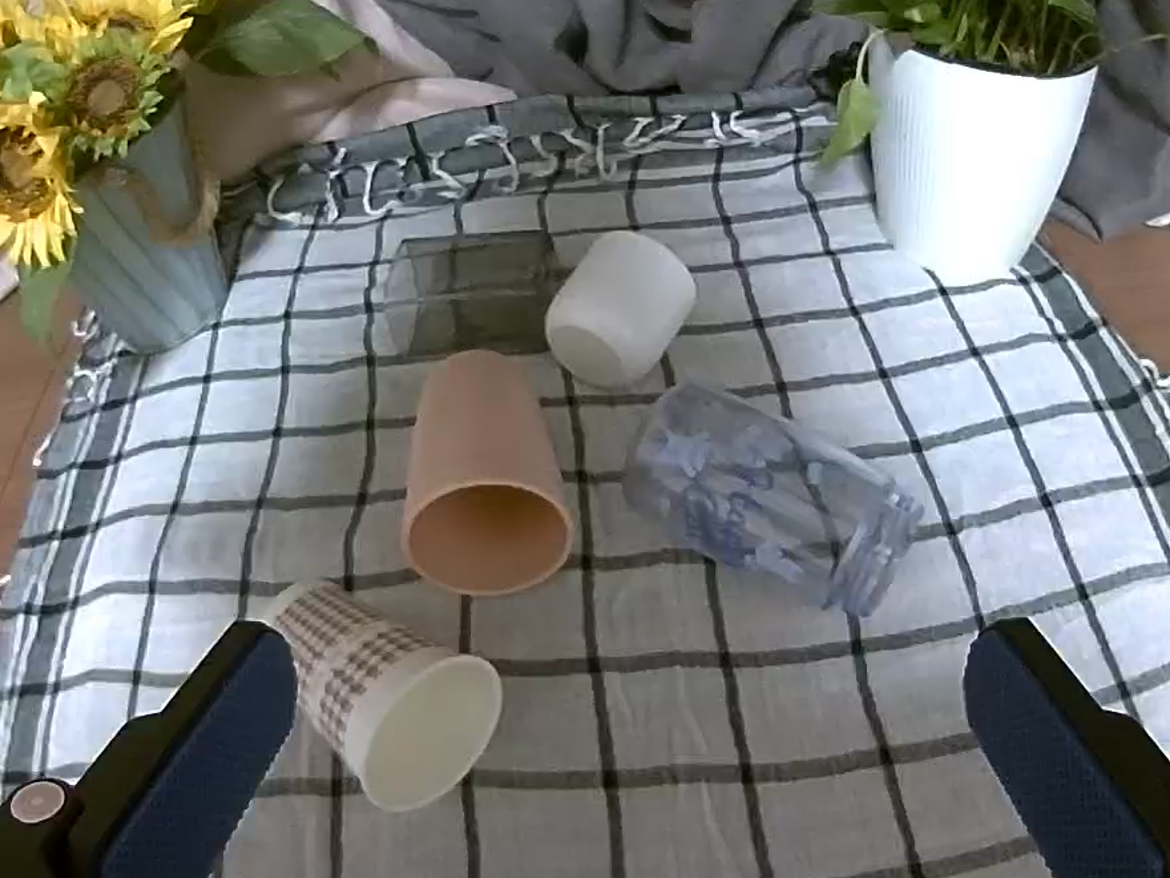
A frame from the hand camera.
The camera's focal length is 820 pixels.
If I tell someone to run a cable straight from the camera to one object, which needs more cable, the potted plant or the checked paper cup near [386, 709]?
the potted plant
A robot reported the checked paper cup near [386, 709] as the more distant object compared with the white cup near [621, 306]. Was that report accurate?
no
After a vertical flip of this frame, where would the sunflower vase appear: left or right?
left
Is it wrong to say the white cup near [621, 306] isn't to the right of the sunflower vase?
yes
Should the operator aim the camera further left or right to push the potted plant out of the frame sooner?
left
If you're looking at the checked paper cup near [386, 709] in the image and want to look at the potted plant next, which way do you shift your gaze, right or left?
right
